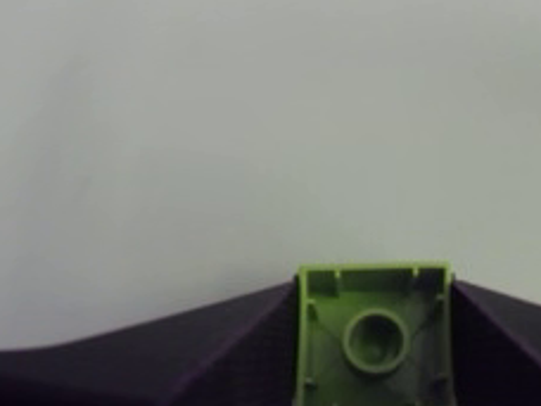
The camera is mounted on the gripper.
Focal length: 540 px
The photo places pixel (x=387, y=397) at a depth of 9.9 centimeters.
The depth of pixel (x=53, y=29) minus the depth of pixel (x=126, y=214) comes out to 3.4 centimeters.
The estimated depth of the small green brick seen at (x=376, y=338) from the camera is 10.2 centimeters.
